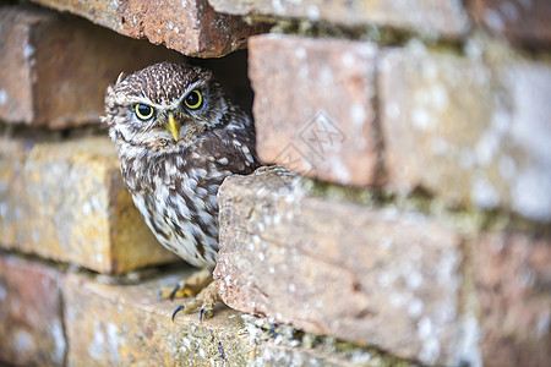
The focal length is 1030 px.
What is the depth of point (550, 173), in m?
0.511
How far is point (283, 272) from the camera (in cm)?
59.9
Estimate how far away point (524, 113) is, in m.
0.510
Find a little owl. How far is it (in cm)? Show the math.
Pixel: (180, 160)
Opposite edges: (163, 63), (207, 315)
Size in the image = √((207 − 163)² + (315 − 63)²) = 256 px
Actual size ≈ 18.5 cm
Distance = focal length × actual size ÷ size in the image = 1030 × 18.5 ÷ 256 = 74.4 cm
